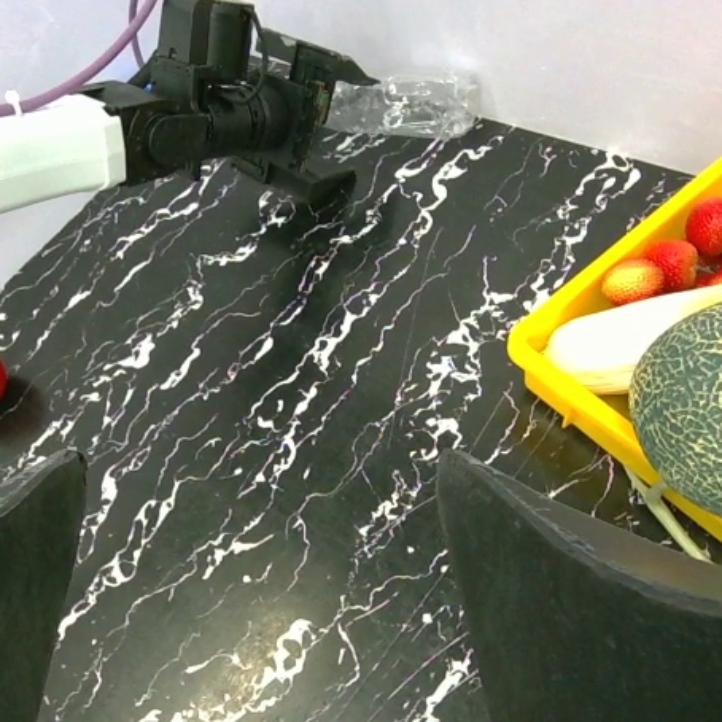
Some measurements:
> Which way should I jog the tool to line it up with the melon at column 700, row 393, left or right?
Right.
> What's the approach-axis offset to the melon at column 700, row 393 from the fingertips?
Around 10.5cm.
